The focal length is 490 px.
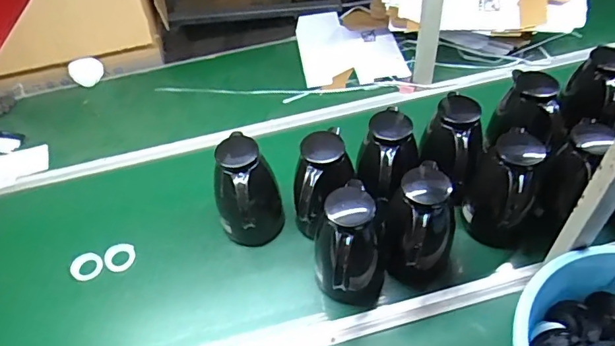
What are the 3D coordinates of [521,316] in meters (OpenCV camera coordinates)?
(0.313, 0.210, 0.709)

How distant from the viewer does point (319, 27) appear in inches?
54.39

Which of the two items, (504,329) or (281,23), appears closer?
(504,329)

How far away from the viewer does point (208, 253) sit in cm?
98.7

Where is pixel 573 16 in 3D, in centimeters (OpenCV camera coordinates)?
(71.8, -42.2, 130.7)

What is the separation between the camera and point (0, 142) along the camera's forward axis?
1165 mm

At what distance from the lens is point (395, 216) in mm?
936

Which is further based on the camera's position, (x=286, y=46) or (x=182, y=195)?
(x=286, y=46)

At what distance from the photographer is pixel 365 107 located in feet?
4.12

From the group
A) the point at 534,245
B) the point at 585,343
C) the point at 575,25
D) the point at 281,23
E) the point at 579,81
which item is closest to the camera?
the point at 585,343

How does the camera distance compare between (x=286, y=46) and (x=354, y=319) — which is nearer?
(x=354, y=319)

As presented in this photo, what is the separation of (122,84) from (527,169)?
106.8cm

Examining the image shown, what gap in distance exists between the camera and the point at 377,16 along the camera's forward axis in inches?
59.40

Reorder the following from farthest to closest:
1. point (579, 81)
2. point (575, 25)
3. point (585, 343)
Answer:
point (575, 25) → point (579, 81) → point (585, 343)

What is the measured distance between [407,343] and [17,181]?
94.5cm

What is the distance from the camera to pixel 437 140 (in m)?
1.07

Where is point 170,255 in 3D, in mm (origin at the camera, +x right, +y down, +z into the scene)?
(-280, 169, 990)

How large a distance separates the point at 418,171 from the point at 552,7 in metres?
0.80

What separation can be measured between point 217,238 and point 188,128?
467mm

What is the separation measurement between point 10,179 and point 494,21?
49.20 inches

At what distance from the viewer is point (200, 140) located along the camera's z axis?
3.836ft

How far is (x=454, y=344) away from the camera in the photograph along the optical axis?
0.83 metres

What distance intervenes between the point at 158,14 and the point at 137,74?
179mm
